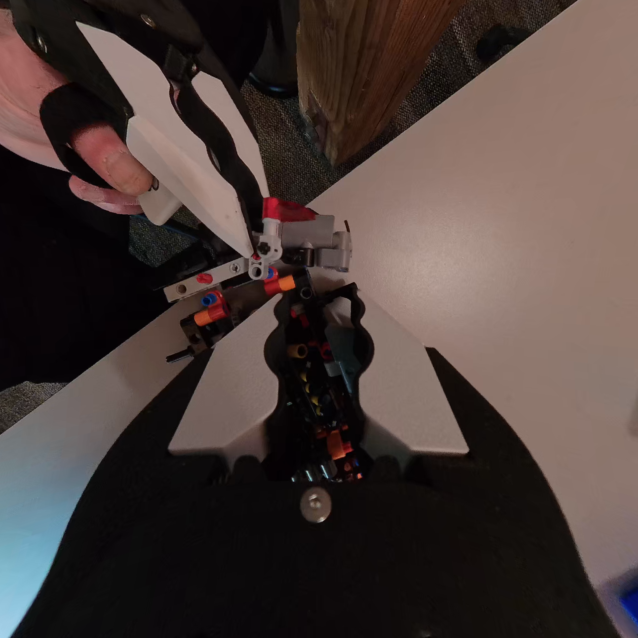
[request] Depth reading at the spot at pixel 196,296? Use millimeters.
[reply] It's about 165 mm away.
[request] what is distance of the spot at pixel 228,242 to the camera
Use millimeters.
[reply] That's 124 mm.
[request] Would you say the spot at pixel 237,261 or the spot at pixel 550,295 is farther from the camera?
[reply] The spot at pixel 550,295, it's more distant.
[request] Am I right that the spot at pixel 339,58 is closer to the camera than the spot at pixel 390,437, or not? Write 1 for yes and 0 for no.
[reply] 0
